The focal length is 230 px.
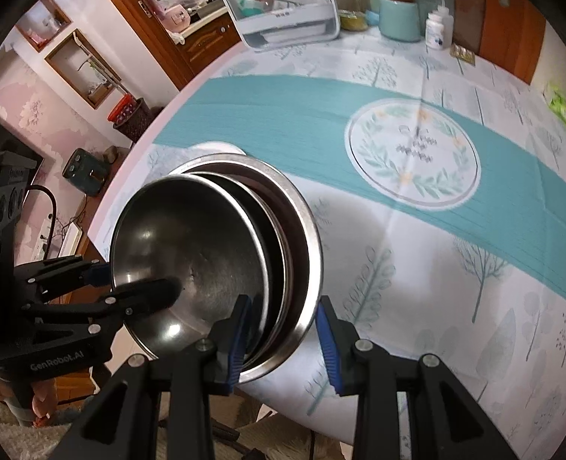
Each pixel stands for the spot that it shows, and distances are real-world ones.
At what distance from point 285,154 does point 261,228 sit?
0.20 metres

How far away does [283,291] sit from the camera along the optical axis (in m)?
0.12

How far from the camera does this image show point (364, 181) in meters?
0.25

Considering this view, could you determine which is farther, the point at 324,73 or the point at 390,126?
the point at 324,73

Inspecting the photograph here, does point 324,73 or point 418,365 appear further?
point 324,73

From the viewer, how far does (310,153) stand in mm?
287

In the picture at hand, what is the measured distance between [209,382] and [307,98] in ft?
1.28

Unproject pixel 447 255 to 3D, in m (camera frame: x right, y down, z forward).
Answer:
(0.173, 0.025, 0.196)

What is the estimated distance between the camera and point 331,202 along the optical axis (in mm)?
253

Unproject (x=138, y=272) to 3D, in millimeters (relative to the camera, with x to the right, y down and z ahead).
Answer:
(-111, 31, 148)

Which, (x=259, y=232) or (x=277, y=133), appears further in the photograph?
(x=277, y=133)

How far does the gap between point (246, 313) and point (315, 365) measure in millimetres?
137

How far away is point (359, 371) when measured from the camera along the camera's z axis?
0.07m

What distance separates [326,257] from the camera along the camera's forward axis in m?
0.23

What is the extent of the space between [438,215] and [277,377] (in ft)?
0.80

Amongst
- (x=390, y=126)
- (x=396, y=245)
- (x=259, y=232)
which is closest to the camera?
(x=259, y=232)

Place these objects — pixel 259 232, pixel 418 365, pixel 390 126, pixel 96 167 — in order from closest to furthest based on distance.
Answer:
1. pixel 418 365
2. pixel 259 232
3. pixel 390 126
4. pixel 96 167

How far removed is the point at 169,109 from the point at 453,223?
608 mm

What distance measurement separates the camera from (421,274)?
0.20m

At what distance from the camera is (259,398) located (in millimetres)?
189

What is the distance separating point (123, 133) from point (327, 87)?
133.8cm

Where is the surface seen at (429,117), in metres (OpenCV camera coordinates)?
(0.221, -0.175, 0.266)

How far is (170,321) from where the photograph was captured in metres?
0.14
